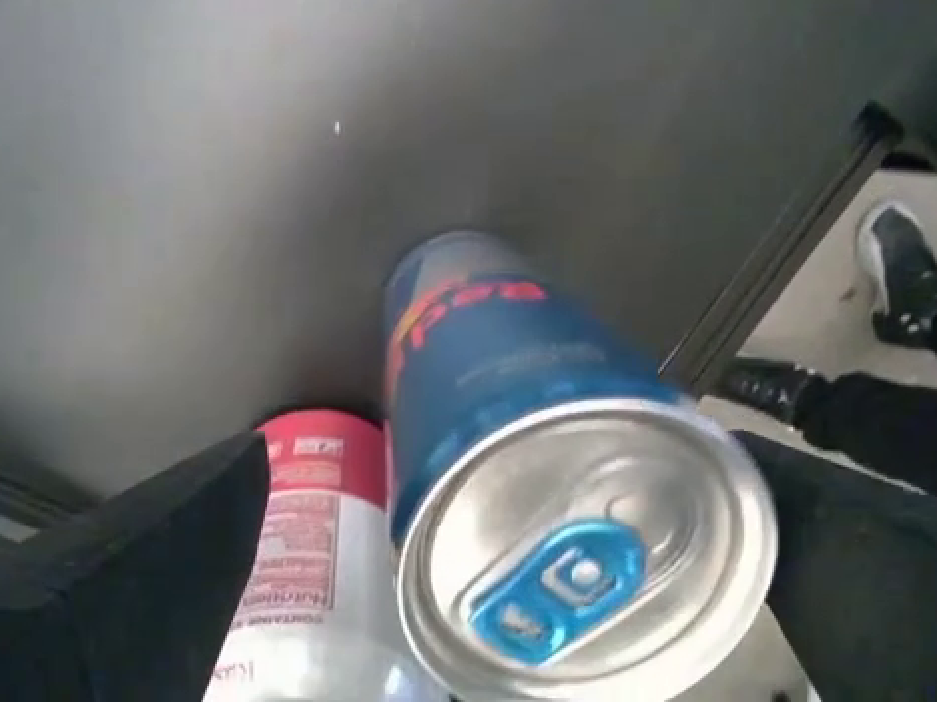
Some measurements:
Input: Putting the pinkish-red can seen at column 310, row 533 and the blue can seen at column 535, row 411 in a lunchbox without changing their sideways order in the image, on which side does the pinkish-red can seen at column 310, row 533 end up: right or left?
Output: Left.
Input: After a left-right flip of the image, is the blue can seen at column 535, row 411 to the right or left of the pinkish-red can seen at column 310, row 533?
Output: Left.
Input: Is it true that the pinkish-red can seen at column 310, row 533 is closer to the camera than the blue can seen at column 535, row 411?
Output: No.
